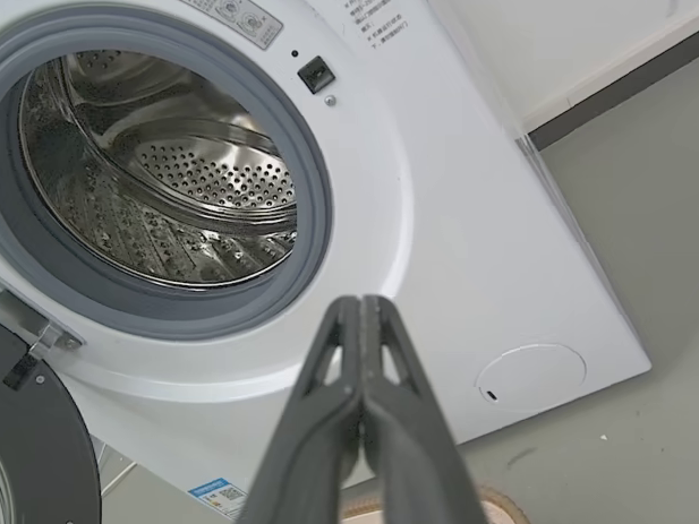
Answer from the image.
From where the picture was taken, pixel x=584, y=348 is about 58.0cm away.
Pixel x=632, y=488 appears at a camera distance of 55.4cm.
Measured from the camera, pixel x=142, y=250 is 83.4cm away.
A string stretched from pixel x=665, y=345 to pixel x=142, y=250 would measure 70.8cm.
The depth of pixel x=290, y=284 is 56.5cm.
